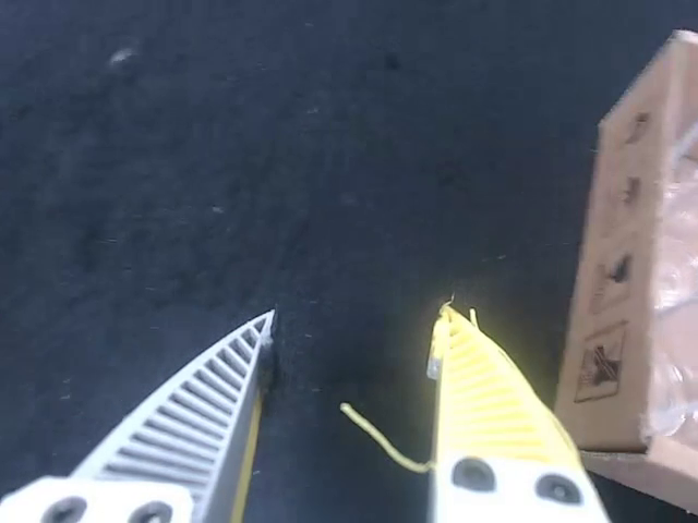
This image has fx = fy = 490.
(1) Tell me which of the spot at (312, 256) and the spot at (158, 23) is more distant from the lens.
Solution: spot at (158, 23)
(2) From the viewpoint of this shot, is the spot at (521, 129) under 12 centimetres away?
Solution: no
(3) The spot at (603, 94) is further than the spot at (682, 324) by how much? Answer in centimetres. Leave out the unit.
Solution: 5.6
